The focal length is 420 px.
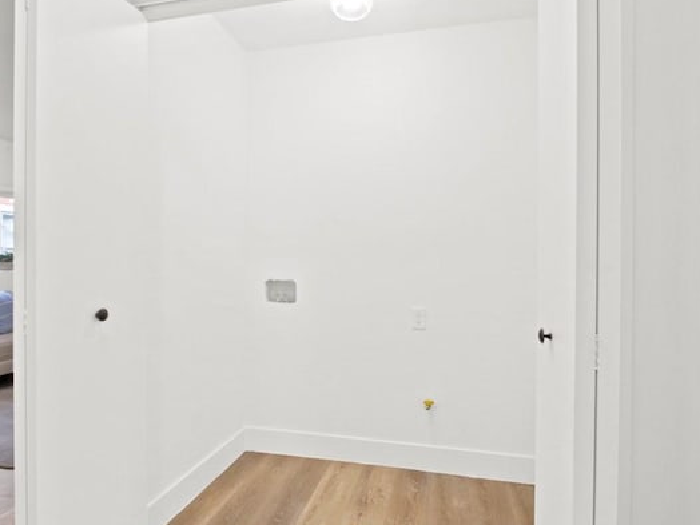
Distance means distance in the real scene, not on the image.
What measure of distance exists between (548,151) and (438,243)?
1162 millimetres

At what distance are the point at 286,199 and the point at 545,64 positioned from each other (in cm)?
163

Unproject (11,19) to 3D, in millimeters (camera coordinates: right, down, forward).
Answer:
(-1034, -742, 1281)

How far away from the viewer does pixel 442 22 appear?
2.27 metres

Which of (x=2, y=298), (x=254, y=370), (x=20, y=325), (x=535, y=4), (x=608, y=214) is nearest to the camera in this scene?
(x=608, y=214)

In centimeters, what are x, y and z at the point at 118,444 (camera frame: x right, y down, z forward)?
(-80, 63, 143)

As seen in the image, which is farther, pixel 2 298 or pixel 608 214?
pixel 2 298

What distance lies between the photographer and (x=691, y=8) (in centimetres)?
76

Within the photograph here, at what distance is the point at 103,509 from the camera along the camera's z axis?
4.46ft

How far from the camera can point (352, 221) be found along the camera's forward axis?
244 centimetres

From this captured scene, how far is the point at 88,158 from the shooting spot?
1291 millimetres

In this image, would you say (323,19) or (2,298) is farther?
(323,19)

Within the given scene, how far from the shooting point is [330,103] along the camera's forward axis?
97.3 inches

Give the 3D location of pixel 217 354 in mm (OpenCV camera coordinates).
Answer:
(-716, 498, 2245)

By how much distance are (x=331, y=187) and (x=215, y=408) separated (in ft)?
4.56

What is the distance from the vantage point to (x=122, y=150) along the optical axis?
144 cm

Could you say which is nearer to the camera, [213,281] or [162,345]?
[162,345]

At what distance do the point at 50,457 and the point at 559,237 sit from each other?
149 centimetres

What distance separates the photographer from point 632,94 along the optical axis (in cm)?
78

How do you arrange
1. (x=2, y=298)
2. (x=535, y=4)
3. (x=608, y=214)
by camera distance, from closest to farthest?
(x=608, y=214), (x=2, y=298), (x=535, y=4)

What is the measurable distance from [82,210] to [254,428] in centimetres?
177

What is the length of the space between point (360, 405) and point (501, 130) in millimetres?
1734

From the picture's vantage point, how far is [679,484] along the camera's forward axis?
77cm
